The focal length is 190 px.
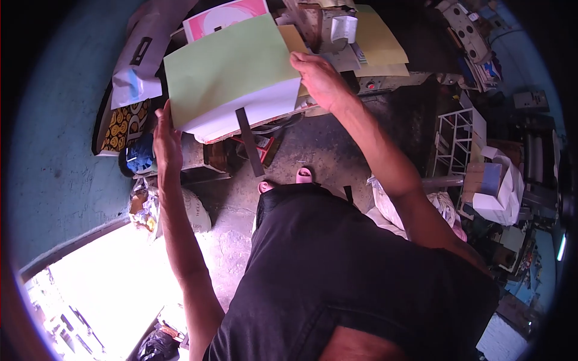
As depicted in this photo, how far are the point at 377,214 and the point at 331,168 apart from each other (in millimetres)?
556

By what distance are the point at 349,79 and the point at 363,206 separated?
49.84 inches

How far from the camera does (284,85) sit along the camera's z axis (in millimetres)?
325

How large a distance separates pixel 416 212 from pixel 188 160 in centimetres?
86.3

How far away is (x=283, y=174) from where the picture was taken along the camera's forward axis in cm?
148.8

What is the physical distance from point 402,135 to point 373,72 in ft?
4.421

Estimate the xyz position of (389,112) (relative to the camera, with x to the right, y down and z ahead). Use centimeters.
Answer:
(100.0, -79.7, 156.4)

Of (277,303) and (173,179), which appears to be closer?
(277,303)

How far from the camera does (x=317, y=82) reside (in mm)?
249

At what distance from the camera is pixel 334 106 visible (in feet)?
0.904

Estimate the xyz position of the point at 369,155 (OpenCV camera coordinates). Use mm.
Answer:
(144, -66, 312)

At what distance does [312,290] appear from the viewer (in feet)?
0.591

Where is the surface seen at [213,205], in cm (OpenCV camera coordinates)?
(-67.7, 12.4, 151.8)

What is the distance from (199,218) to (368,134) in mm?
1375

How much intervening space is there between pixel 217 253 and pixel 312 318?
1666 mm

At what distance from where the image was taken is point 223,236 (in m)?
1.556

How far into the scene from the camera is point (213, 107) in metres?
0.318

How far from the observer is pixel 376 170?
32.7 centimetres

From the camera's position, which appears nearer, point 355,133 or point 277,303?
point 277,303

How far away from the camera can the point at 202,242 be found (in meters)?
1.578
